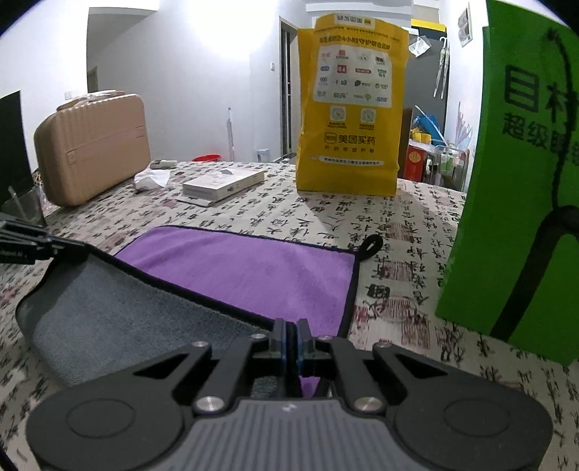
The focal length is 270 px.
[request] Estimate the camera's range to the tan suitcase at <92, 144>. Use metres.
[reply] Approximately 0.446 metres
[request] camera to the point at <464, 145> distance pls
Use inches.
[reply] Approximately 62.1 inches
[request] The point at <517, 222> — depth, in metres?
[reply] Approximately 0.141 metres
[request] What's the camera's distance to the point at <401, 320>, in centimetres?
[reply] Approximately 21.2 centimetres
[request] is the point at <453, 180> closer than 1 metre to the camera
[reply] Nope
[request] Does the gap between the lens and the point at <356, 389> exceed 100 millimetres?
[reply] Nope
